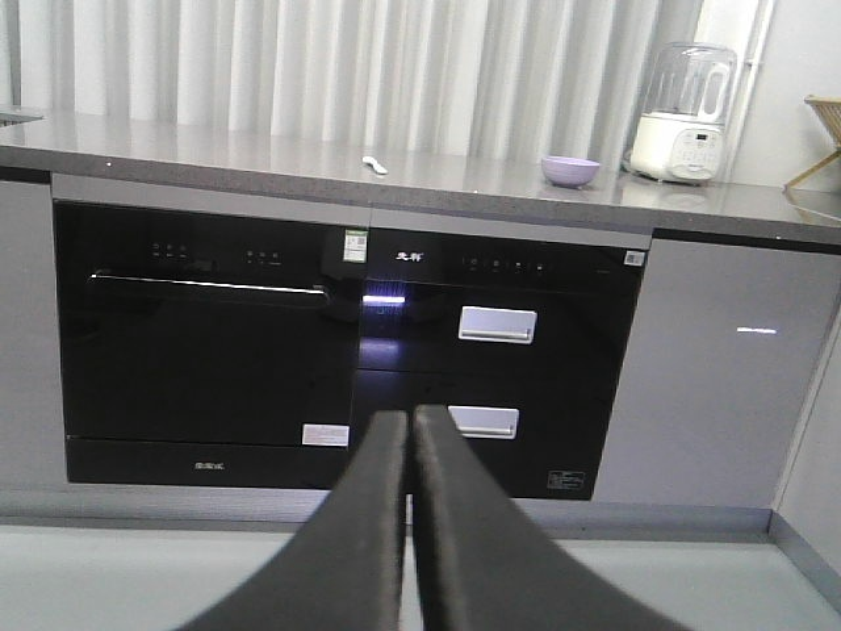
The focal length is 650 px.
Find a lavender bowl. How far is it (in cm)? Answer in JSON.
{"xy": [569, 170], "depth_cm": 142.1}
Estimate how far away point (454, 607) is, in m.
0.06
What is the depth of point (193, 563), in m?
1.37
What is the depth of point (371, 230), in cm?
127.6
